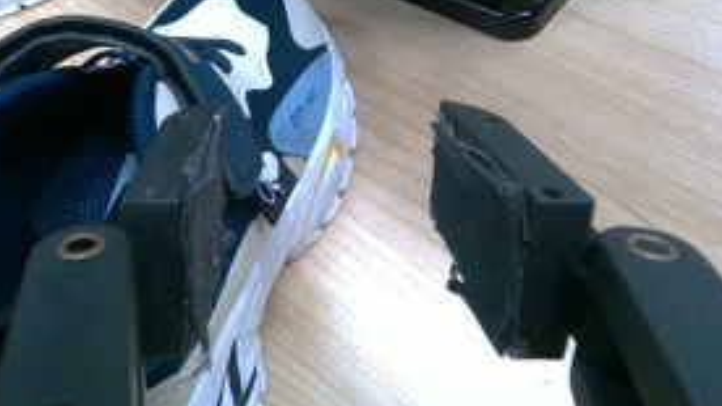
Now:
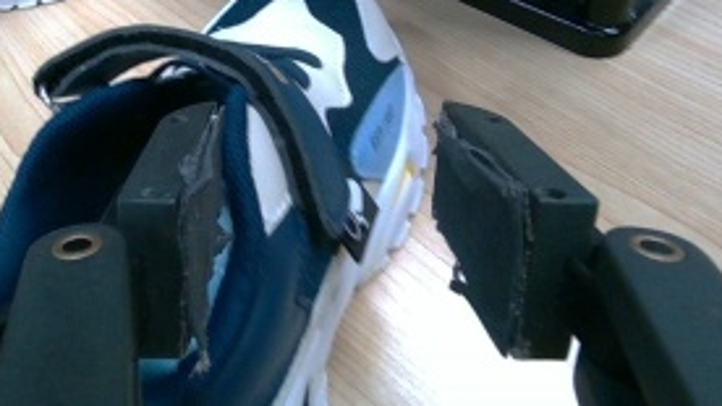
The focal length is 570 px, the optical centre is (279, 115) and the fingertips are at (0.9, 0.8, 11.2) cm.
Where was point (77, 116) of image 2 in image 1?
[5, 101]
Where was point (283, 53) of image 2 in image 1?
[210, 43]
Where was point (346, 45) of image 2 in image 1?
[271, 34]
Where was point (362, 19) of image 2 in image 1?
[288, 11]
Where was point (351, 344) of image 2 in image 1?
[287, 313]
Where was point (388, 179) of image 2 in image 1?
[313, 156]
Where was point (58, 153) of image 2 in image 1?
out of view
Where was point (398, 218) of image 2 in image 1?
[327, 194]
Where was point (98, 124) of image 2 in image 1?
[26, 108]
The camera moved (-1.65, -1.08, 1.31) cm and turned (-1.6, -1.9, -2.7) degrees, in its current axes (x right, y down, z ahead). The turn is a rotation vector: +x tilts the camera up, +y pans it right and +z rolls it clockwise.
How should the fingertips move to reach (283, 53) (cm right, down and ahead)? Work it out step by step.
In image 1: (210, 43)
Lens distortion: small
Without the rotation = (210, 43) rotated by (1.6, 1.9, 2.7) degrees = (233, 24)
Disparity in x = 233 - 283 = -50 px
Pixels from centre = 233 - 279 = -46 px
Depth = (focal length * move right - pixels from centre * move ahead) / disparity = (570 * (-1.65) - (-46) * 1.31) / (-50) = (-940.5 - (-60.26)) / (-50) = -880.24 / (-50) = 17.6 cm
Right of the camera = (x - centre x) * depth / focal length = (283 - 279) * 17.6 / 570 = 0.1 cm
Down from the camera = (y - centre y) * depth / focal length = (53 - 115) * 17.6 / 570 = -1.9 cm
Offset = (right, down, depth) - fingertips = (0.1, -1.9, 17.6) - (0.9, 0.8, 11.2) = (-0.8, -2.7, 6.4) cm
Between the fingers? no
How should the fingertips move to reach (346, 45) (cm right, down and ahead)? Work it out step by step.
In image 1: (271, 34)
Lens distortion: small
Without the rotation = (271, 34) rotated by (1.6, 1.9, 2.7) degrees = (294, 18)
Disparity in x = 294 - 346 = -52 px
Pixels from centre = 294 - 279 = 15 px
Depth = (focal length * move right - pixels from centre * move ahead) / disparity = (570 * (-1.65) - 15 * 1.31) / (-52) = (-940.5 - 19.65) / (-52) = -960.15 / (-52) = 18.5 cm
Right of the camera = (x - centre x) * depth / focal length = (346 - 279) * 18.5 / 570 = 2.2 cm
Down from the camera = (y - centre y) * depth / focal length = (45 - 115) * 18.5 / 570 = -2.3 cm
Offset = (right, down, depth) - fingertips = (2.2, -2.3, 18.5) - (0.9, 0.8, 11.2) = (1.3, -3.1, 7.3) cm
Between the fingers? no
